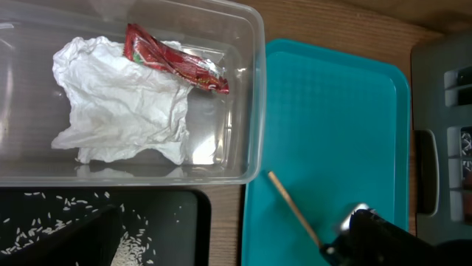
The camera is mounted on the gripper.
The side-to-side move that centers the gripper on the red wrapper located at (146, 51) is 11 cm left.
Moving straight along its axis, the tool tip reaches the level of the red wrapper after 23 cm.
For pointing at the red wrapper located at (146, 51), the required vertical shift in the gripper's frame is up.
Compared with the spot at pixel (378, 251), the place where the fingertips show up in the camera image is higher.
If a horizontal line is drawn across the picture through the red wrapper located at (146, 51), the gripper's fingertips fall below it.
